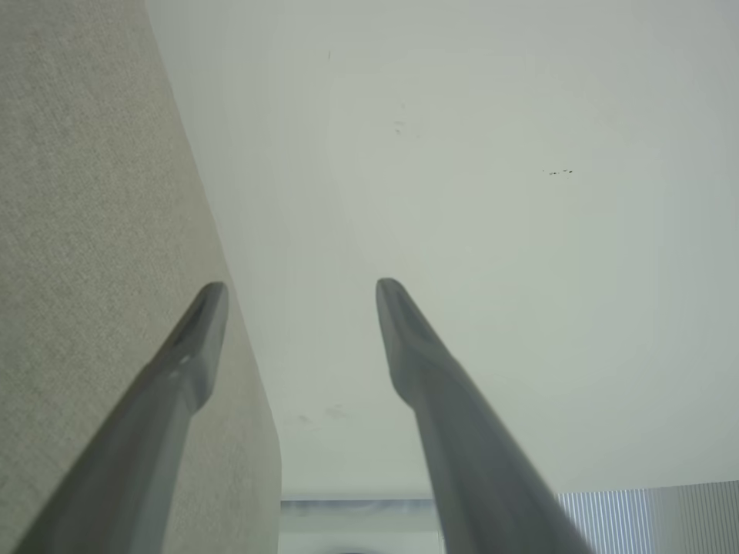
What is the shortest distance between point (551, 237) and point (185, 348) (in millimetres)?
749

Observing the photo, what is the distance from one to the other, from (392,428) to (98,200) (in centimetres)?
101.4

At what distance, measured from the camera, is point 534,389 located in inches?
39.42

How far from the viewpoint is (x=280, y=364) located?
0.855 metres

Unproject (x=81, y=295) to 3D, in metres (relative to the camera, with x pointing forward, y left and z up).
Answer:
(0.178, 0.149, -0.010)

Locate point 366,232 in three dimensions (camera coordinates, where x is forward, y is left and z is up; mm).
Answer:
(664, 8, 77)

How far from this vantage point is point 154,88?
0.280m

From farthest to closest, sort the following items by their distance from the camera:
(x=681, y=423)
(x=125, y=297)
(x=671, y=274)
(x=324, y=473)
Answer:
(x=324, y=473) → (x=681, y=423) → (x=671, y=274) → (x=125, y=297)

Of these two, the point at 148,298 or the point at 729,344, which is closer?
the point at 148,298

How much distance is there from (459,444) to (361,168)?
0.561 m

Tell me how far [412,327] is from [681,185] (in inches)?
31.80

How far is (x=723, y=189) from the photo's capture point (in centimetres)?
70.3

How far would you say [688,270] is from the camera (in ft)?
2.679

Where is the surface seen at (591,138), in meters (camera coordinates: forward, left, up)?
(0.614, -0.339, 0.214)

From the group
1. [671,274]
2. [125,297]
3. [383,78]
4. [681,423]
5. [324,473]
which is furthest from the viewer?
[324,473]

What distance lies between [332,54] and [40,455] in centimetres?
51.5

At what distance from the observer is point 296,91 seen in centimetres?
51.0

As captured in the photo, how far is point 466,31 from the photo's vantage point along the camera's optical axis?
0.496 metres

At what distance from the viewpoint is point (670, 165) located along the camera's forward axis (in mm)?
660

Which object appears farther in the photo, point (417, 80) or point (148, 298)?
point (417, 80)

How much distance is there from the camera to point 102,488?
52 millimetres

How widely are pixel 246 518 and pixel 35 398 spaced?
14.17 inches

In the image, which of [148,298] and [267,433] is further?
[267,433]
